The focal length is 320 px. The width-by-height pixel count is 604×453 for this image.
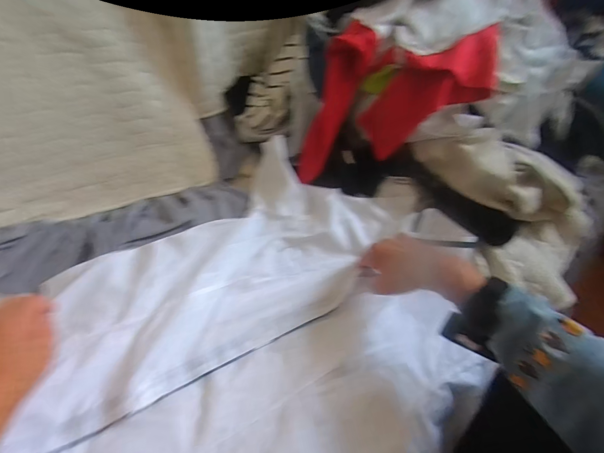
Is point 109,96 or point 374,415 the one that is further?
point 109,96

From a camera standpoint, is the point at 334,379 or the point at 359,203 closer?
the point at 334,379

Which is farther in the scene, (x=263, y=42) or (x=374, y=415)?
(x=263, y=42)

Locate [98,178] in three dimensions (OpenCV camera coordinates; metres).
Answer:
(-0.389, -0.091, 0.607)

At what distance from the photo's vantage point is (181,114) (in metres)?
0.62

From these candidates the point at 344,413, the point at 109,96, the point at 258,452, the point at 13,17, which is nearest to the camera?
the point at 258,452

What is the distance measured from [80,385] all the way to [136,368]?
64 millimetres

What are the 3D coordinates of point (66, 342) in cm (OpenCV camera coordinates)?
(-29.6, 14.6, 40.0)

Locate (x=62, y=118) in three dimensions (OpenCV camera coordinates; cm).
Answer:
(-40.8, -18.3, 54.1)

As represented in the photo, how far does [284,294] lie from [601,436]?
1.216 ft

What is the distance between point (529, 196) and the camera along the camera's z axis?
1.706 feet

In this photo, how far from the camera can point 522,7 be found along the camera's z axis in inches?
23.31

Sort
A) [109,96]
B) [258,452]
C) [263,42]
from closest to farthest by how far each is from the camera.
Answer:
1. [258,452]
2. [109,96]
3. [263,42]

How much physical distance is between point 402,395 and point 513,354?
0.522ft

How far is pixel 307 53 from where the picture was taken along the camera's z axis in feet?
1.99

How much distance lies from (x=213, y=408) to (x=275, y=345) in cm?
10.7

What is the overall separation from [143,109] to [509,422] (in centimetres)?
74.9

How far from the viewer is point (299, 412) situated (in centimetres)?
39.9

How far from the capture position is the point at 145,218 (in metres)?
0.55

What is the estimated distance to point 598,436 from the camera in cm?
27.2

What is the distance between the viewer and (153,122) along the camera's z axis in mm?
596

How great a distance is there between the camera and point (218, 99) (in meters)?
0.64

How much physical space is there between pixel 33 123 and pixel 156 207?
0.23 m
